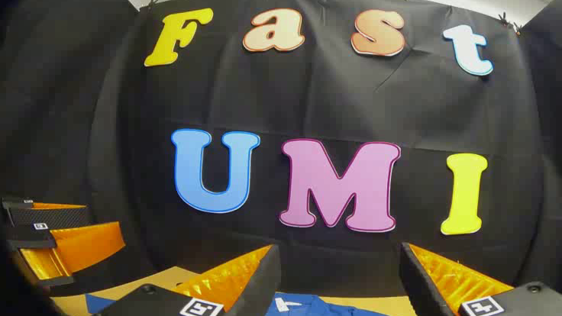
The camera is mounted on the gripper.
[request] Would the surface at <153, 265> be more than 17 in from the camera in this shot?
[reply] yes
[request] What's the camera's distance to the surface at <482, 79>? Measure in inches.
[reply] 26.3 in
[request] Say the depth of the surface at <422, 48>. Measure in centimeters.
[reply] 73.4 cm
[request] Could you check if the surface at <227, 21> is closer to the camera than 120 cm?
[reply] yes
